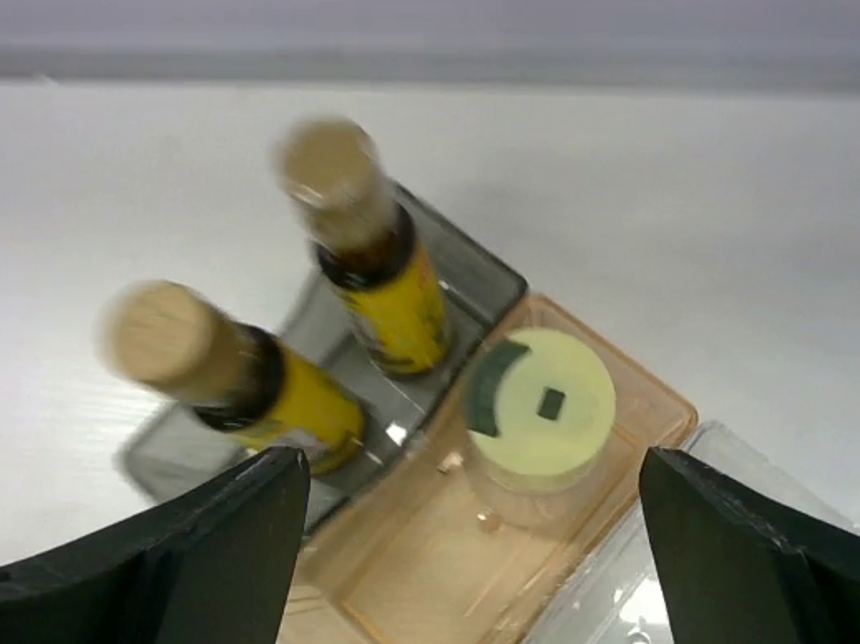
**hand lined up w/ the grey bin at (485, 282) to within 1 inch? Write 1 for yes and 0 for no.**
0

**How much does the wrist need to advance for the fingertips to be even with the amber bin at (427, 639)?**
Looks like 1.5 centimetres.

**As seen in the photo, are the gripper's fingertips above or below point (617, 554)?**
The gripper's fingertips appear above point (617, 554) in the photo.

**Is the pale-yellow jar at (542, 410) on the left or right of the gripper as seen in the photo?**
Confirmed: right.

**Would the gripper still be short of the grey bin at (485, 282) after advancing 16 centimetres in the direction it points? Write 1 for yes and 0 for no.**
0

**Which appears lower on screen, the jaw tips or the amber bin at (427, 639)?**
The amber bin at (427, 639) is lower in the image.

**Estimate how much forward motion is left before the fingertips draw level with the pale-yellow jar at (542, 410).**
About 3.8 centimetres.

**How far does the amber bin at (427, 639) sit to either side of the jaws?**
From here, 1.9 centimetres left.

